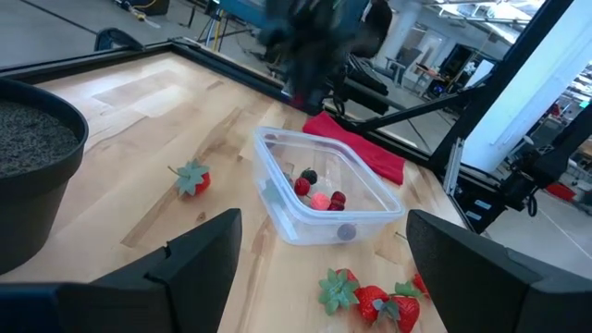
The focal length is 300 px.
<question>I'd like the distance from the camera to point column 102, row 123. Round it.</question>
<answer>~38 cm</answer>
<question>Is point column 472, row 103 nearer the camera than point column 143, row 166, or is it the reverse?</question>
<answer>point column 143, row 166</answer>
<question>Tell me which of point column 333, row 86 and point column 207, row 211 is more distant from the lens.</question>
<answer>point column 333, row 86</answer>
